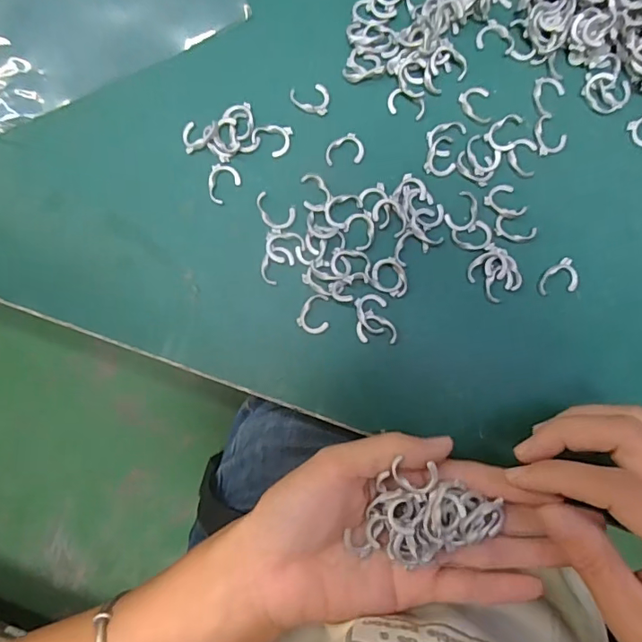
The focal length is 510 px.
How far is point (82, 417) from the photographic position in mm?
1001

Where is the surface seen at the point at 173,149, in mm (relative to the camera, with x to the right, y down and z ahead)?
(-81, -94, 277)

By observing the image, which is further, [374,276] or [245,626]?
[374,276]

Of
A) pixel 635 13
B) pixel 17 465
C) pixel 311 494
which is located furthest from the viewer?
pixel 17 465

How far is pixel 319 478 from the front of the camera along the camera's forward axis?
0.733 ft

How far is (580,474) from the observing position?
0.196 m

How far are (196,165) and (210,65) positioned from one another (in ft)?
0.184

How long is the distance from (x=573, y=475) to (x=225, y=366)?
0.558ft

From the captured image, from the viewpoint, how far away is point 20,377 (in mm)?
1002

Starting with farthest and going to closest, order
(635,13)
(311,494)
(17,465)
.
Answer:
1. (17,465)
2. (635,13)
3. (311,494)

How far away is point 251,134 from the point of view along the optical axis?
0.911 feet

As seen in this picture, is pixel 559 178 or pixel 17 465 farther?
pixel 17 465

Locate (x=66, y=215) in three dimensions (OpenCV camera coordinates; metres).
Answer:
(-0.137, -0.057, 0.274)

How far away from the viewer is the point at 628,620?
0.191m

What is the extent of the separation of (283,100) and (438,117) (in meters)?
0.086

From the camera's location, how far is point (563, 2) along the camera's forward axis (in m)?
0.271

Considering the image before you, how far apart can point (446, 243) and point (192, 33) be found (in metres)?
0.180

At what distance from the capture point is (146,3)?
0.280 meters

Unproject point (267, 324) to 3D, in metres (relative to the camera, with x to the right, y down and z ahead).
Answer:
(-0.029, 0.002, 0.272)

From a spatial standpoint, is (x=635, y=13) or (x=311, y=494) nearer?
(x=311, y=494)

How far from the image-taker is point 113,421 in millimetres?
995

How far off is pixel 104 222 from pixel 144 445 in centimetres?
80.4

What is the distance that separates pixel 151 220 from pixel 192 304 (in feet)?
0.165
